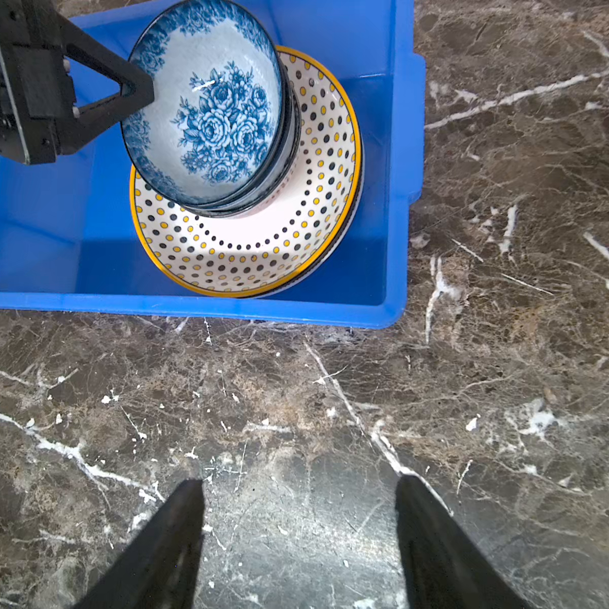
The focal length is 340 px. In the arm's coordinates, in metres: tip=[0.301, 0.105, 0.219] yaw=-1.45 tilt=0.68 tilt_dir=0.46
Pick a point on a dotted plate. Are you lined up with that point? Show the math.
Dotted plate: pixel (247, 255)
Spot straight below the gripper: (360, 405)
Gap right in the image ≈ -0.090 m
Gap up in the image ≈ 0.122 m
Image right, in the arm's axes = (cos(yaw), sin(yaw)) = (cos(-1.45), sin(-1.45)) = (0.121, -0.993)
Image up, in the arm's axes = (-sin(yaw), cos(yaw)) = (0.993, 0.121)
Move = gap right * image right + gap up * image up = -0.090 * (0.121, -0.993) + 0.122 * (0.993, 0.121) = (0.110, 0.104) m
Goal = tip + move = (0.301, 0.105) + (0.110, 0.104) = (0.411, 0.209) m
Distance to move = sqrt(0.110^2 + 0.104^2) = 0.151 m
Lined up (within 0.02 m)? 0.151 >= 0.02, so no
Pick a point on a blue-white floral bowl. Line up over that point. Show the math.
Blue-white floral bowl: pixel (210, 144)
Spot straight below the gripper: (360, 405)
Gap right in the image ≈ -0.101 m
Gap up in the image ≈ 0.190 m
Image right, in the arm's axes = (cos(yaw), sin(yaw)) = (cos(-1.45), sin(-1.45)) = (0.121, -0.993)
Image up, in the arm's axes = (-sin(yaw), cos(yaw)) = (0.993, 0.121)
Move = gap right * image right + gap up * image up = -0.101 * (0.121, -0.993) + 0.190 * (0.993, 0.121) = (0.176, 0.123) m
Goal = tip + move = (0.301, 0.105) + (0.176, 0.123) = (0.477, 0.228) m
Distance to move = sqrt(0.176^2 + 0.123^2) = 0.215 m
Already lined up (within 0.02 m)? 0.215 >= 0.02, so no
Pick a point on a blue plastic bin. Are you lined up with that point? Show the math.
Blue plastic bin: pixel (58, 255)
Spot straight below the gripper: (360, 405)
Gap right in the image ≈ -0.306 m
Gap up in the image ≈ 0.140 m
Image right, in the arm's axes = (cos(yaw), sin(yaw)) = (cos(-1.45), sin(-1.45)) = (0.121, -0.993)
Image up, in the arm's axes = (-sin(yaw), cos(yaw)) = (0.993, 0.121)
Move = gap right * image right + gap up * image up = -0.306 * (0.121, -0.993) + 0.140 * (0.993, 0.121) = (0.102, 0.321) m
Goal = tip + move = (0.301, 0.105) + (0.102, 0.321) = (0.403, 0.426) m
Distance to move = sqrt(0.102^2 + 0.321^2) = 0.337 m
Lined up (within 0.02 m)? 0.337 >= 0.02, so no
